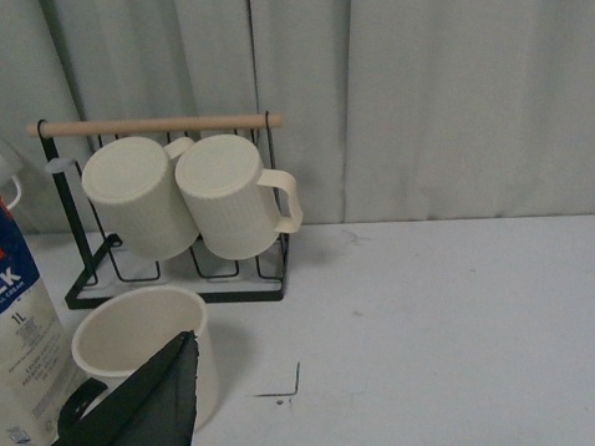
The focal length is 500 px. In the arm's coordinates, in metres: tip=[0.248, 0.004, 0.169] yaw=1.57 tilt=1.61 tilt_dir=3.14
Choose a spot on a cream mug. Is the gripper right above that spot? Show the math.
Cream mug: pixel (138, 341)
Going straight down, the gripper lands: below the picture
Error right in the picture ≈ -0.175 m
Error up in the picture ≈ 0.228 m
Picture right, in the arm's axes = (cos(yaw), sin(yaw)) = (cos(1.57), sin(1.57)) = (0.001, 1.000)
Picture up, in the arm's axes = (-sin(yaw), cos(yaw)) = (-1.000, 0.001)
Move = error right * picture right + error up * picture up = -0.175 * (0.001, 1.000) + 0.228 * (-1.000, 0.001) = (-0.228, -0.175) m
New position = tip + move = (0.248, 0.004) + (-0.228, -0.175) = (0.020, -0.171) m
Distance to move = sqrt((-0.228)^2 + (-0.175)^2) = 0.287 m
Lined up (within 0.02 m)? 0.287 >= 0.02, so no
